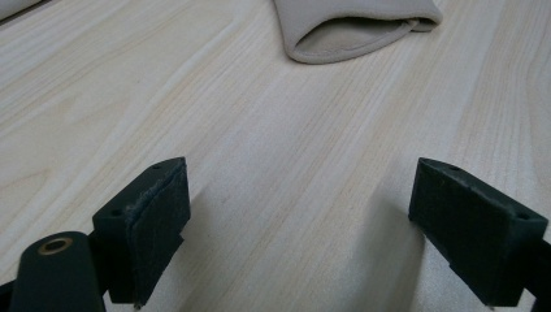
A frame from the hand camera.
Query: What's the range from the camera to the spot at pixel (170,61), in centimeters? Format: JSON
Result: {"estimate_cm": 13.9}
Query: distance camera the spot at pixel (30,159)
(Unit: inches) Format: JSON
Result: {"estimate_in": 4.5}
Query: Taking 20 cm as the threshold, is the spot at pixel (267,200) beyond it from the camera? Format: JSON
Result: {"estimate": false}
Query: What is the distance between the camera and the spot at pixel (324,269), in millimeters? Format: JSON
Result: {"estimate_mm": 95}
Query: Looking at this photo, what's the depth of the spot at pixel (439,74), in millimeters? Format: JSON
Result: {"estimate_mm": 136}
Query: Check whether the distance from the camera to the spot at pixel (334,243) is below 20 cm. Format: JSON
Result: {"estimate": true}
